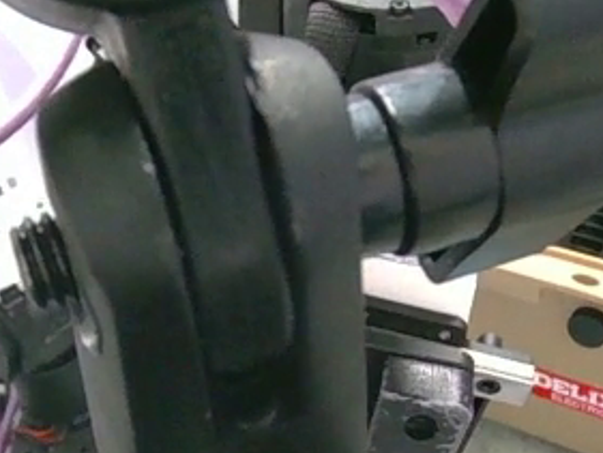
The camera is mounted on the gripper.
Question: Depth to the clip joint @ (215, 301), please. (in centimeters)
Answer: 7.2 centimeters.

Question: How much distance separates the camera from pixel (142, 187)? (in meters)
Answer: 0.069 meters.

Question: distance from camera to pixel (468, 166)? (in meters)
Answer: 0.097 meters.

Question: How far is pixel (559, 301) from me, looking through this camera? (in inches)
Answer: 19.6 inches.

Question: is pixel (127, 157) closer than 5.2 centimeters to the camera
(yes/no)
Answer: No.

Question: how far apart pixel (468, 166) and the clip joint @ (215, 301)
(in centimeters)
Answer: 3.7 centimeters.

